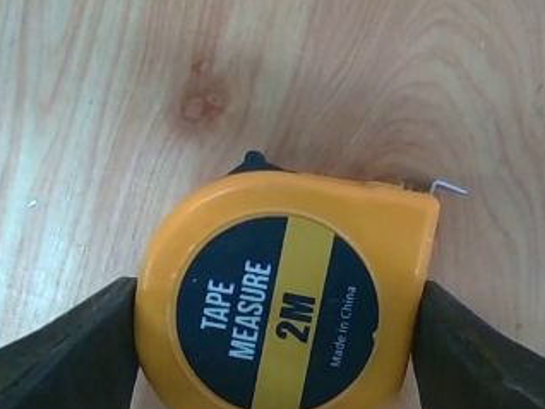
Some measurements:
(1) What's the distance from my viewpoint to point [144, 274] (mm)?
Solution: 132 millimetres.
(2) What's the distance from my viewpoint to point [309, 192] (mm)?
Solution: 129 millimetres.
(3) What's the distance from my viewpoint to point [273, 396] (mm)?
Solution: 131 millimetres.
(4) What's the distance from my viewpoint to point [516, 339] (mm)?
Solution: 151 millimetres.
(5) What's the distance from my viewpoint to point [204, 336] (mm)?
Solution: 131 millimetres.
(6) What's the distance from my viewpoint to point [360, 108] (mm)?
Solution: 149 millimetres.
